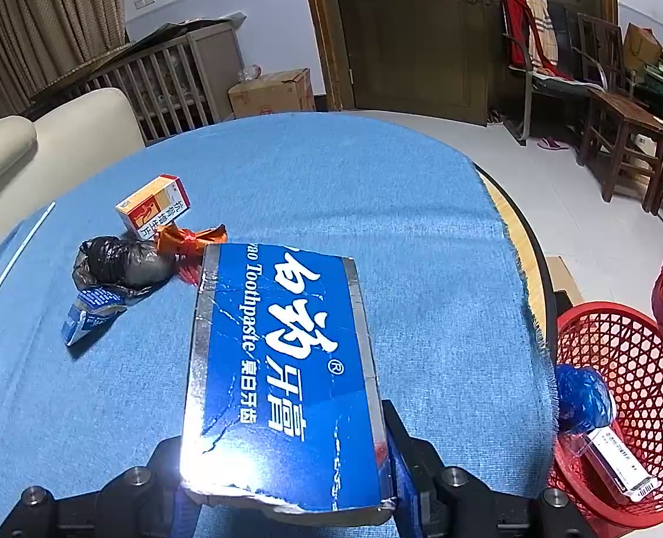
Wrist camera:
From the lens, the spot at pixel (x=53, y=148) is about 621mm away.
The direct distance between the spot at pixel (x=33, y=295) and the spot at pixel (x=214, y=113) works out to 1889mm.
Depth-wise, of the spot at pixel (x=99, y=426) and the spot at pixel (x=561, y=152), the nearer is the spot at pixel (x=99, y=426).
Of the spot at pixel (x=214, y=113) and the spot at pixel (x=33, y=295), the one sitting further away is the spot at pixel (x=214, y=113).
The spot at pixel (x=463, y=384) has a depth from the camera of 223mm.
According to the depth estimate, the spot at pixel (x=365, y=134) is 552mm from the camera.
